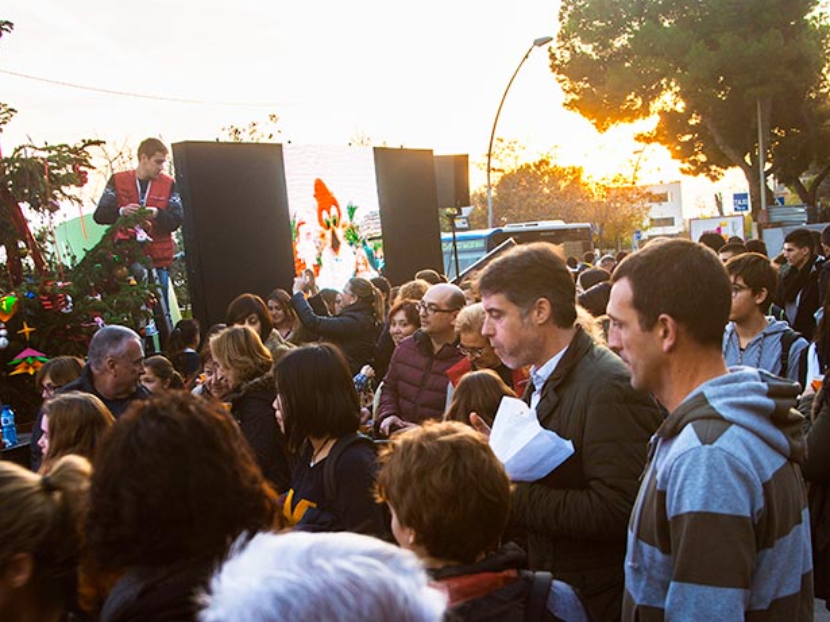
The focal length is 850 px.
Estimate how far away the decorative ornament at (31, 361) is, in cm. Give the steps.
Edges: (11, 375), (40, 351)
Actual size ≈ 30.9 cm
Size in pixels = √((40 − 11)² + (375 − 351)²) = 38 px
Depth = focal length × actual size / size in pixels = 850 × 30.9 / 38 = 691.2 cm
